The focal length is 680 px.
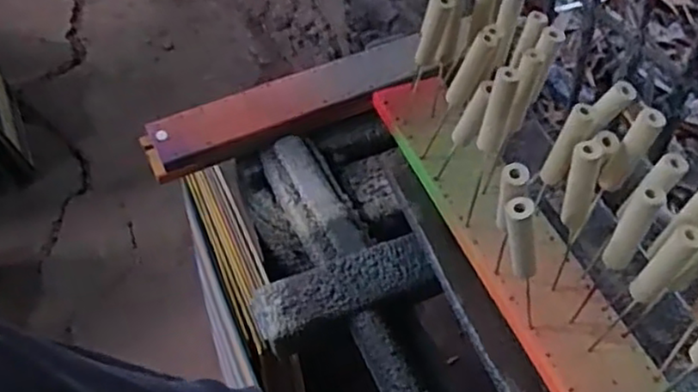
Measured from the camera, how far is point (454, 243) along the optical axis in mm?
696

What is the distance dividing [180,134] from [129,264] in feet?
3.258

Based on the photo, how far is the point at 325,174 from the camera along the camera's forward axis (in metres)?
0.939

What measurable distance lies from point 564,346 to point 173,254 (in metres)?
1.398

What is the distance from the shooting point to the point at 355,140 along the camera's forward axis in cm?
102.7

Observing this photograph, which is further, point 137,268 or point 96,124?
point 96,124

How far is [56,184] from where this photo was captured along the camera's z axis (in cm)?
212.4

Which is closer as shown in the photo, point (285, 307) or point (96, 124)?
point (285, 307)

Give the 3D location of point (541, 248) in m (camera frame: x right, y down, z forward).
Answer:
(0.189, 0.051, 0.668)

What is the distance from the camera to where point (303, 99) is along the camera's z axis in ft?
3.277

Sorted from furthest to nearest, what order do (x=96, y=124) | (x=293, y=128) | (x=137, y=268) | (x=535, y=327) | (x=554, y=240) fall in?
(x=96, y=124) > (x=137, y=268) > (x=293, y=128) > (x=554, y=240) > (x=535, y=327)

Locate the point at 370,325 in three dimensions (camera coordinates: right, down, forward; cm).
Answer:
(2.3, 13.7, 71.9)

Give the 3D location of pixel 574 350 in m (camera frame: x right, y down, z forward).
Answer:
(0.199, 0.136, 0.602)

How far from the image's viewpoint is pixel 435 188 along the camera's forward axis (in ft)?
2.429

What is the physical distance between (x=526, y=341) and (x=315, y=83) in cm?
54.8

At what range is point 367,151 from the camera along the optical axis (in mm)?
1035

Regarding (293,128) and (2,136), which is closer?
(293,128)

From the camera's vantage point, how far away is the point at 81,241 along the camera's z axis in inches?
77.39

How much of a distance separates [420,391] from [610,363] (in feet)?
0.584

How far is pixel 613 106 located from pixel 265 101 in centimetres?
54.4

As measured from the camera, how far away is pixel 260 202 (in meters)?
0.975

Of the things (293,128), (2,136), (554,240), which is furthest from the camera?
(2,136)

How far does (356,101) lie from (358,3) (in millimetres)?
1035
